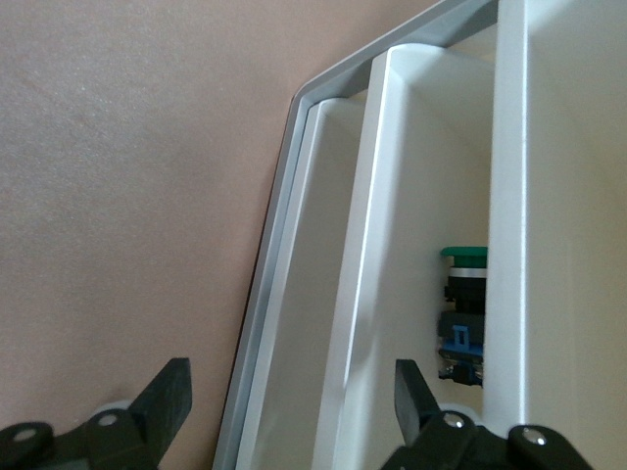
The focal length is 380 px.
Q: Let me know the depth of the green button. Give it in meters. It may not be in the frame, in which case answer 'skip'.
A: 0.221
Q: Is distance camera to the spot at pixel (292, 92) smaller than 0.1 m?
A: No.
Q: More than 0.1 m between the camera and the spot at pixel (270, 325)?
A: Yes.
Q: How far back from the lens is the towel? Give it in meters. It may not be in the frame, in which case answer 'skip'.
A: skip
